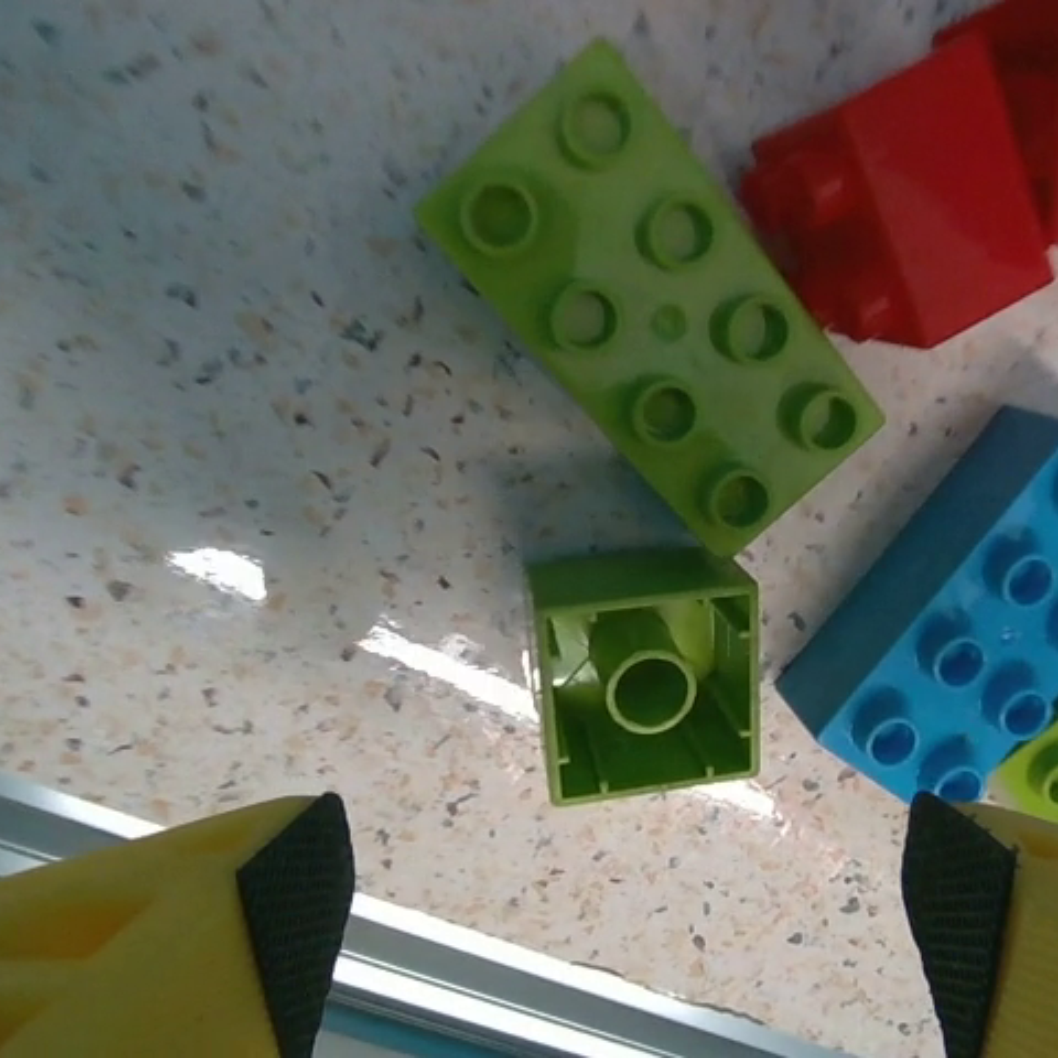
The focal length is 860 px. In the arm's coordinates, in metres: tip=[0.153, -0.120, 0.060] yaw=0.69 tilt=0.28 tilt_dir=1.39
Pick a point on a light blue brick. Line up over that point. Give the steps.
Light blue brick: pixel (1006, 589)
Going straight down, the gripper lands at: (572, 678)
Offset right in the picture ≈ 0.065 m
Offset up in the picture ≈ 0.013 m
Picture right, in the arm's axes = (cos(yaw), sin(yaw)) = (cos(0.69), sin(0.69)) = (0.771, 0.637)
Picture up, in the arm's axes = (-sin(yaw), cos(yaw)) = (-0.637, 0.771)
Move = offset right × picture right + offset up × picture up = 0.065 × (0.771, 0.637) + 0.013 × (-0.637, 0.771) = (0.042, 0.051) m
Target = tip + move = (0.153, -0.120) + (0.042, 0.051) = (0.195, -0.069) m
Distance to move = √(0.042² + 0.051²) = 0.066 m
Already lined up (within 0.02 m)? 0.066 ≥ 0.02, so no
